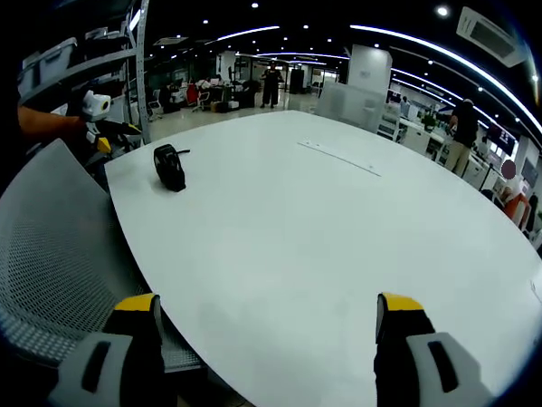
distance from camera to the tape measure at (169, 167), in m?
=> Around 0.35 metres.
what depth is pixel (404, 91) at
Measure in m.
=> I'd say 4.46 metres.
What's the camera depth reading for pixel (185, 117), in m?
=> Roughly 3.94 metres from the viewpoint.
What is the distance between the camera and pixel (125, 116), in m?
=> Close to 1.16 metres.
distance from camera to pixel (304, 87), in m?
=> I'd say 5.28 metres.
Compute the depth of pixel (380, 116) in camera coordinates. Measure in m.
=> 0.97 metres or so.
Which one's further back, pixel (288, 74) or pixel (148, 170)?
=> Probably pixel (288, 74).
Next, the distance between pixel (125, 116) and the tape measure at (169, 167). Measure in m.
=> About 1.48 metres apart.
